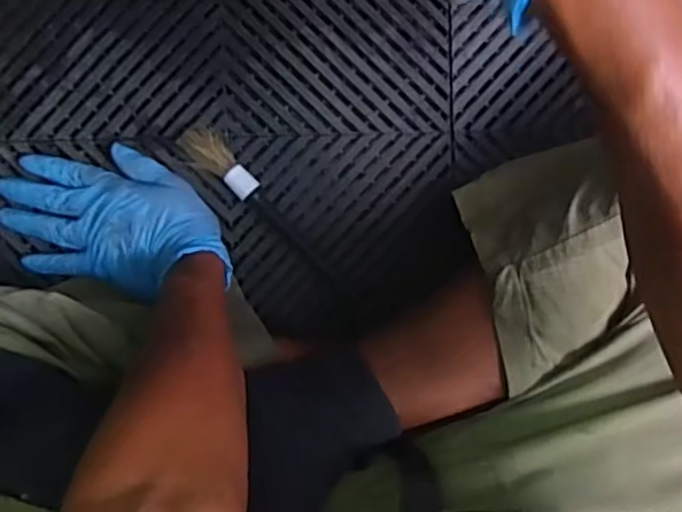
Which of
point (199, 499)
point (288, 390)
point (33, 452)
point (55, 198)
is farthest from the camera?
point (55, 198)

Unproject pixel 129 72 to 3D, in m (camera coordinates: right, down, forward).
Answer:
(-0.180, -0.156, 0.587)

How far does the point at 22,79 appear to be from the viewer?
587 millimetres

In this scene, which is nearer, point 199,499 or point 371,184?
point 199,499

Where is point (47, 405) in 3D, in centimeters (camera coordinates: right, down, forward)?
(-19.5, 10.0, 45.3)

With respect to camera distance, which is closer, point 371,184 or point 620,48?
point 620,48

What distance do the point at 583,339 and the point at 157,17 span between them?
435 millimetres

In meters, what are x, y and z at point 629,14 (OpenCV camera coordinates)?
(0.106, -0.089, 0.245)

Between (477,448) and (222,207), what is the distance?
29.5 centimetres

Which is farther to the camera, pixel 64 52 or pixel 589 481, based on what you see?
pixel 64 52

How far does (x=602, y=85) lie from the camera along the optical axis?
259 millimetres

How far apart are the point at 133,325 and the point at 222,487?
19.0 centimetres

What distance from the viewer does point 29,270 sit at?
57.5cm

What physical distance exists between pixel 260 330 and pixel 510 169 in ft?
0.795

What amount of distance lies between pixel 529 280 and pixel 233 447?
233 millimetres

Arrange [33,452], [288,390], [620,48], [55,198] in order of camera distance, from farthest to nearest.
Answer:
[55,198], [288,390], [33,452], [620,48]

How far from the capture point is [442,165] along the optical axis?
0.598 m

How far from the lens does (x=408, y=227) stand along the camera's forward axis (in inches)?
23.50

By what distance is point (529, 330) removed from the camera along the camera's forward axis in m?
0.468

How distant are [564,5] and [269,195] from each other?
1.232 ft

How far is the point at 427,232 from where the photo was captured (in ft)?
1.948

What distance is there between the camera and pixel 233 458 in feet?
1.224

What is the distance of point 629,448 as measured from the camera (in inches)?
17.72
